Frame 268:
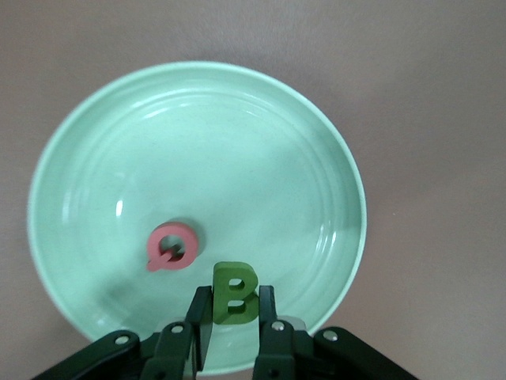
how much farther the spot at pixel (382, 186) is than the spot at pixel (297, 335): 9 cm.
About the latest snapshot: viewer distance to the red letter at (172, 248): 20 cm.
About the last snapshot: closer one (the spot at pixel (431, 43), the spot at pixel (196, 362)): The spot at pixel (196, 362).
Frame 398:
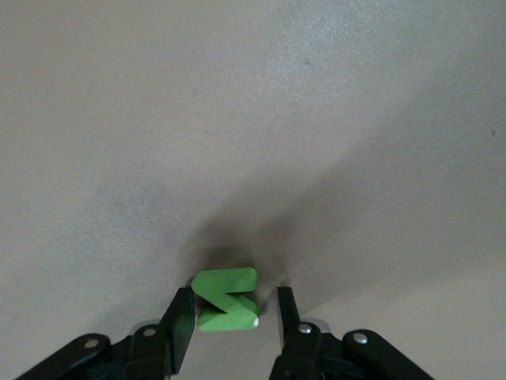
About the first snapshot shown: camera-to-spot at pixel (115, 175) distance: 19 cm.
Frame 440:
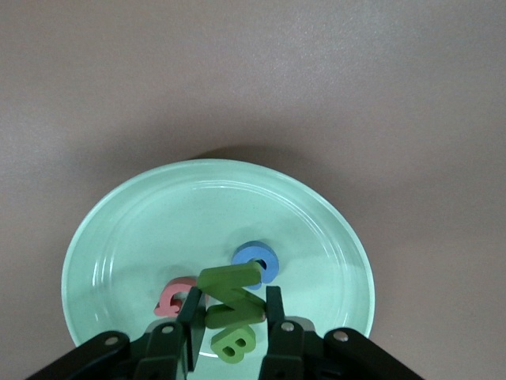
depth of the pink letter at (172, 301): 21 cm.
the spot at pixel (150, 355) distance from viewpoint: 10 cm.
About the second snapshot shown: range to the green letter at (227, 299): 15 cm.
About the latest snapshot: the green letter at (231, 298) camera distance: 15 cm.
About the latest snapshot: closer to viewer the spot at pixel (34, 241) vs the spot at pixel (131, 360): The spot at pixel (131, 360).
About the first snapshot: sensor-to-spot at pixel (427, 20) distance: 19 cm.
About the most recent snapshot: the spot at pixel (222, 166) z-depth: 17 cm.
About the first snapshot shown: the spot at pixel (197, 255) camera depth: 21 cm.
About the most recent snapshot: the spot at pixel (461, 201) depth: 20 cm.
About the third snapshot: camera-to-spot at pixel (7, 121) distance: 19 cm.
